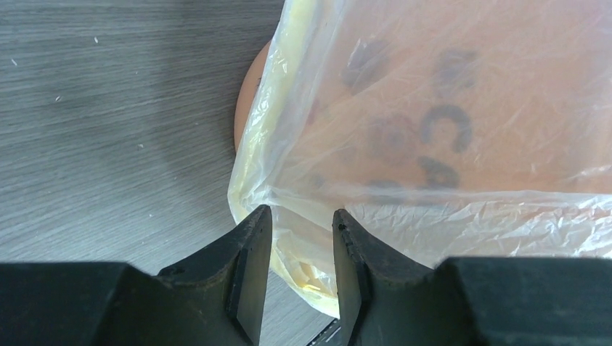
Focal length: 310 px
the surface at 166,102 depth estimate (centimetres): 22.8
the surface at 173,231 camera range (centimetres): 25.0
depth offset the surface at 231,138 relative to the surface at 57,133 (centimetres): 8.6
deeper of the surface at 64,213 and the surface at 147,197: surface at 147,197
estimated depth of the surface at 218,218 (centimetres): 27.8
